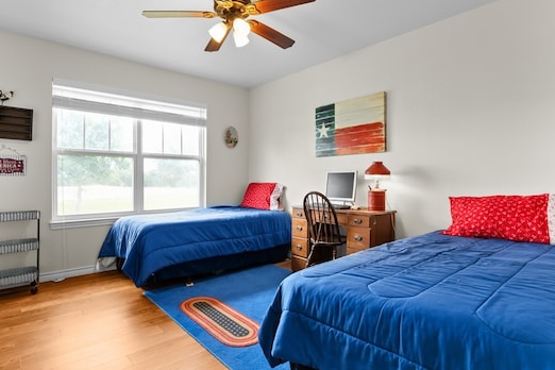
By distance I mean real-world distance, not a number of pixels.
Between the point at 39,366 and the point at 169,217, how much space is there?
6.07ft

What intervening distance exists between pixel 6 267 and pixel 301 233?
2.92m

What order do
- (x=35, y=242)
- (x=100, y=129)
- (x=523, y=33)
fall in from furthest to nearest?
(x=100, y=129), (x=35, y=242), (x=523, y=33)

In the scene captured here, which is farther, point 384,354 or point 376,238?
point 376,238

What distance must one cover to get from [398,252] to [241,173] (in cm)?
333

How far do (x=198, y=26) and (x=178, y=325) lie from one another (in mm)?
2546

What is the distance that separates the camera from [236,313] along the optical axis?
248 centimetres

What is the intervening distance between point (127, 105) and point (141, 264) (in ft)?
6.56

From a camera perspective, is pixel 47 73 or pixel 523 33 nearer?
pixel 523 33

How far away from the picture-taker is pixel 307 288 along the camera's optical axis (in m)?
1.38

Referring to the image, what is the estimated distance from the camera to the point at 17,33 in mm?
2971

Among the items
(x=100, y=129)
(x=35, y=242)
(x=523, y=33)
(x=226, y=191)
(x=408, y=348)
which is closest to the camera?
(x=408, y=348)

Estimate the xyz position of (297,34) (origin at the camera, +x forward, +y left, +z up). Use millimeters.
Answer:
(3093, -188, 1475)

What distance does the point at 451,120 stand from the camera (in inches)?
113

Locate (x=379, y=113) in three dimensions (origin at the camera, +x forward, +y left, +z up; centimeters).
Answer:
(335, -106, 75)

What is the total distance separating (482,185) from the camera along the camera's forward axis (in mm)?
2688

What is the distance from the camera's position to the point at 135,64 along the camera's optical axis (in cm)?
376

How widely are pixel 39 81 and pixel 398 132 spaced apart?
3682mm

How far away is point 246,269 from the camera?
3.67 meters

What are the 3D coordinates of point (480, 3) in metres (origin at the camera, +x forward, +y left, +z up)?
(2.62, -1.64, 1.47)

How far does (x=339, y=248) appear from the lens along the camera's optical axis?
363 cm

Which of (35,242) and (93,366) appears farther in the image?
(35,242)

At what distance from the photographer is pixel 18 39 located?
9.81ft
